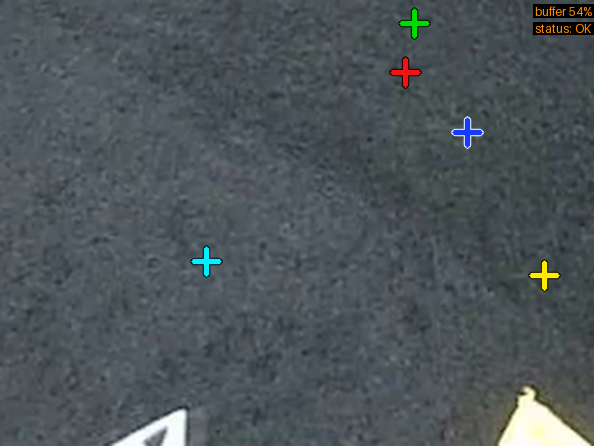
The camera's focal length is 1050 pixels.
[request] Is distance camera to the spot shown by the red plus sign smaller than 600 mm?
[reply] Yes
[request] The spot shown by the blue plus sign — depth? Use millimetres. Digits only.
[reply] 243
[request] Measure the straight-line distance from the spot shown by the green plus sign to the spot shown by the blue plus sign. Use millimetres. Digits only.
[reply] 35
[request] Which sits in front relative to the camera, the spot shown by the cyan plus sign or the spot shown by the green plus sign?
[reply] spot shown by the cyan plus sign
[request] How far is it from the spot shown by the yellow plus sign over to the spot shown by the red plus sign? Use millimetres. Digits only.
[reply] 61
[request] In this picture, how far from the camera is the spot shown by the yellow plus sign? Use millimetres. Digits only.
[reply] 222
